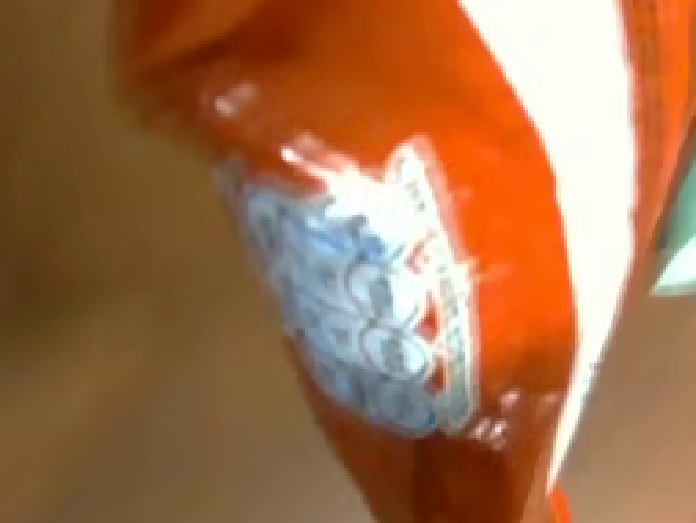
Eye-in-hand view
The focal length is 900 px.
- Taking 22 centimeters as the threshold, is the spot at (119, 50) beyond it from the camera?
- Yes
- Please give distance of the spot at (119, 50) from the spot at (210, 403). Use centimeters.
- About 11.5 centimeters, straight-line.
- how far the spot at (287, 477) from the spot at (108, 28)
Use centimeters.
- It's about 15.4 centimeters.
